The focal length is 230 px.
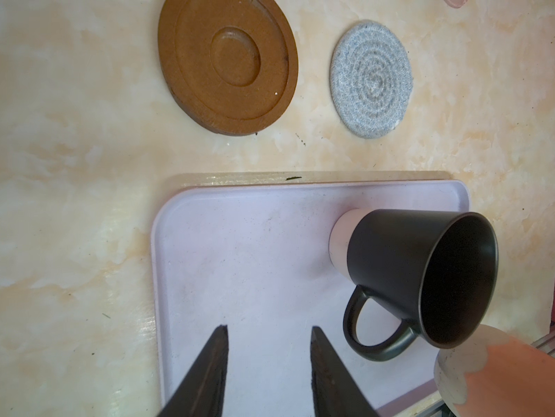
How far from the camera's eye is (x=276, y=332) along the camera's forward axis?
0.23 metres

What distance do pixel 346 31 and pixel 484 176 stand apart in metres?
0.29

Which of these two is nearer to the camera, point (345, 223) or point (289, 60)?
point (289, 60)

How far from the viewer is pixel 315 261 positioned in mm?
237

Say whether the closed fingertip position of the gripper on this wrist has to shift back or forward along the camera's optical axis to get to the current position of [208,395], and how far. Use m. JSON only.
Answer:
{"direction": "back", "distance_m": 0.027}

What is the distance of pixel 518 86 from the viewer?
1.199 ft

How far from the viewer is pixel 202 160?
18.4 centimetres

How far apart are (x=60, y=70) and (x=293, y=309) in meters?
0.25

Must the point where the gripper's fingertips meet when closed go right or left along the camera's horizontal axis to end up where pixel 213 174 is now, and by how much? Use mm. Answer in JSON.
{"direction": "left", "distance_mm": 48}

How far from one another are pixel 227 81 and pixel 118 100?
0.08 meters

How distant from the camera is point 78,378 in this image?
0.16 meters

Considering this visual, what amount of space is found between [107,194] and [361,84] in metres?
0.24

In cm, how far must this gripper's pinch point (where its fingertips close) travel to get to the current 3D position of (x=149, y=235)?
12.5

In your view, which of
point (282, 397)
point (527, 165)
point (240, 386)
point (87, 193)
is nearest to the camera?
point (87, 193)

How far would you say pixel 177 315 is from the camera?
185mm

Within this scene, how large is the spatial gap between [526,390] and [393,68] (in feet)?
0.92

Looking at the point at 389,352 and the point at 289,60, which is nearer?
the point at 389,352

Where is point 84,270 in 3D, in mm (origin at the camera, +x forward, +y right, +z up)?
(158, -134, -40)

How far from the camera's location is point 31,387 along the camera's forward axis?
152 mm

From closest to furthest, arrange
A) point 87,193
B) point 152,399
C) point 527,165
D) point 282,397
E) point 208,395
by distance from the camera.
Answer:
point 208,395
point 87,193
point 152,399
point 282,397
point 527,165

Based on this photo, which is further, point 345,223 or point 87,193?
point 345,223

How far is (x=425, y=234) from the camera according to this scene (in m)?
0.16

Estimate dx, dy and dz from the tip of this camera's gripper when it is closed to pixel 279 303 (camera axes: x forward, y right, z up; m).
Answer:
(0.129, 0.006, -0.035)

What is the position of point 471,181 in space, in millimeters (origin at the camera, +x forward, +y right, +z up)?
(341, 276, 36)

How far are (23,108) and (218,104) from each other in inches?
4.67

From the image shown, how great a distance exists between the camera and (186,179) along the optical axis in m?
0.18

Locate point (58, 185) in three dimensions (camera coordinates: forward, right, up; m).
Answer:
(0.147, -0.144, 0.014)
